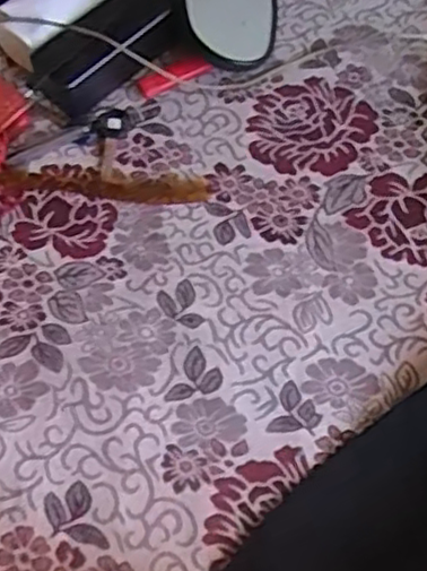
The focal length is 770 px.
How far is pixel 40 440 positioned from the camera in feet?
1.804

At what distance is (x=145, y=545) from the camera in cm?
52.2

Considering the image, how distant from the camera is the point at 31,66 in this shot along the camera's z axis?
0.665 metres

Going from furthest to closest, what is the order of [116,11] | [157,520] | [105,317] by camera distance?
[116,11] → [105,317] → [157,520]

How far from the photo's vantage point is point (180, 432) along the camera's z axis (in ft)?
1.810

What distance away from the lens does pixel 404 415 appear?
540mm

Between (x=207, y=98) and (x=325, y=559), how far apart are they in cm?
37.3

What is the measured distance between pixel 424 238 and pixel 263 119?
0.558ft

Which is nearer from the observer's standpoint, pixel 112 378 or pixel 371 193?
pixel 112 378

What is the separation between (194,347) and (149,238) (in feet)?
0.321

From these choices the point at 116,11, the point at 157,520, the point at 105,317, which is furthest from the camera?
the point at 116,11

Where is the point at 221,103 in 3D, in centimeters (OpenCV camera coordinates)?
(0.7, -15.9, 66.2)

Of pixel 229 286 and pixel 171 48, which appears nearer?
pixel 229 286

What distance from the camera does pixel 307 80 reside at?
671mm

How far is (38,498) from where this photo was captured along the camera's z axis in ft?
1.755

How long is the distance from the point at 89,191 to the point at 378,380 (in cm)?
27.2

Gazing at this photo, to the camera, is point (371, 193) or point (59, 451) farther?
point (371, 193)

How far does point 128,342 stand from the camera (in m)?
0.576

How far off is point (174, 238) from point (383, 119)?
209 mm

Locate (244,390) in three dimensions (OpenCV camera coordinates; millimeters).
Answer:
(22, 73, 562)

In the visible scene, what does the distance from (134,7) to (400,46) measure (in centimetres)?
24.3

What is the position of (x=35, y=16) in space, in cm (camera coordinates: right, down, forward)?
(-15.5, -23.3, 65.0)

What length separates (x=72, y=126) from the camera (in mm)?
644
